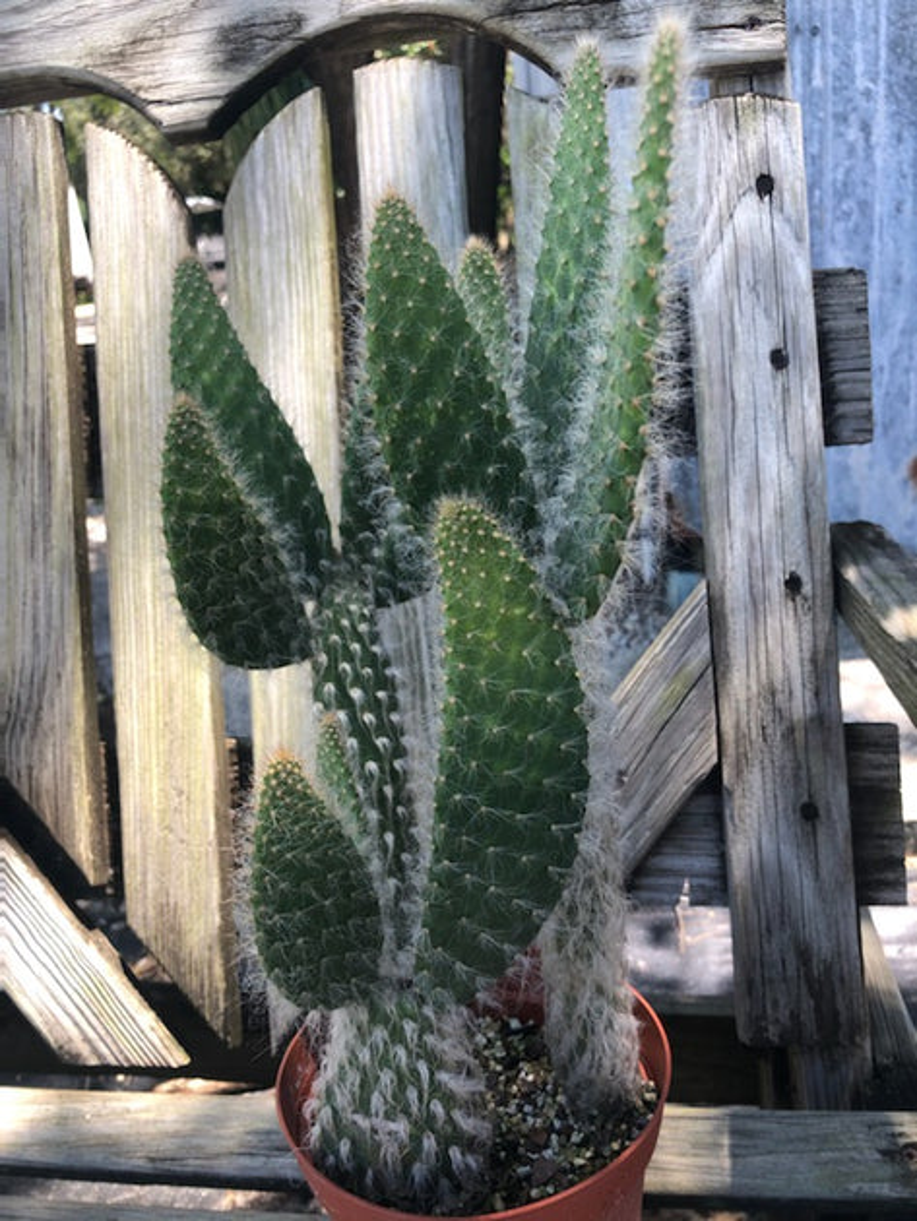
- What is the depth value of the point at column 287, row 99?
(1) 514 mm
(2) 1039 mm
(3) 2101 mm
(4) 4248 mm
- 2
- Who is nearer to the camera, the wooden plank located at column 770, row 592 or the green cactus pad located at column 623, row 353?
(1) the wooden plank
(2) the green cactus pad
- 2
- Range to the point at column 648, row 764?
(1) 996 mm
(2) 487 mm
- 1
